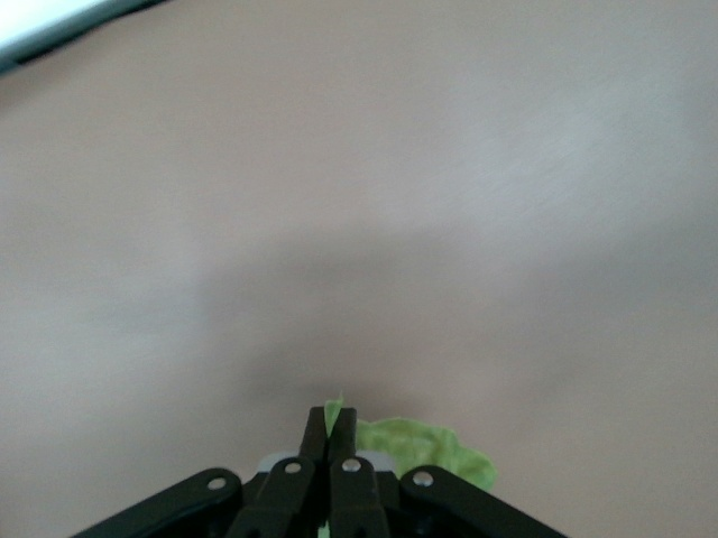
(1) How far into the scene is point (675, 361), counting from the camera?
Options: 0.100 m | 0.059 m | 0.280 m | 0.167 m
Solution: 0.280 m
(2) Quick one: depth of point (619, 241)?
Options: 0.160 m | 0.276 m
Solution: 0.276 m
(3) which is deeper point (257, 518) or point (63, 489)
Options: point (63, 489) | point (257, 518)
Solution: point (63, 489)
(4) what is distance of point (324, 243) to the camera
Options: 0.301 m | 0.155 m | 0.080 m
Solution: 0.301 m
(5) How far from the camera would you say point (431, 226) is?
Options: 0.588 m | 0.291 m
Solution: 0.291 m
